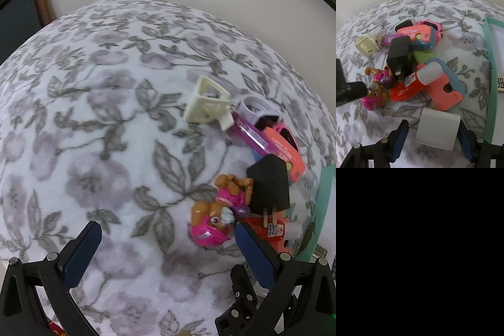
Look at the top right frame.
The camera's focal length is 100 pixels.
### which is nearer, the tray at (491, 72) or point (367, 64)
The tray at (491, 72)

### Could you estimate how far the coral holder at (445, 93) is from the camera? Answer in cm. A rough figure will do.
Around 11 centimeters

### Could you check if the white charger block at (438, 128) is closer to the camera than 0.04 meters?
No

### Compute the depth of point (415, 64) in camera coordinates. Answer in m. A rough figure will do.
Around 0.15 meters

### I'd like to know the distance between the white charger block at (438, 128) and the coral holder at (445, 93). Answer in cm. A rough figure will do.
Around 4 centimeters

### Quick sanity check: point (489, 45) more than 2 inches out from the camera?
Yes

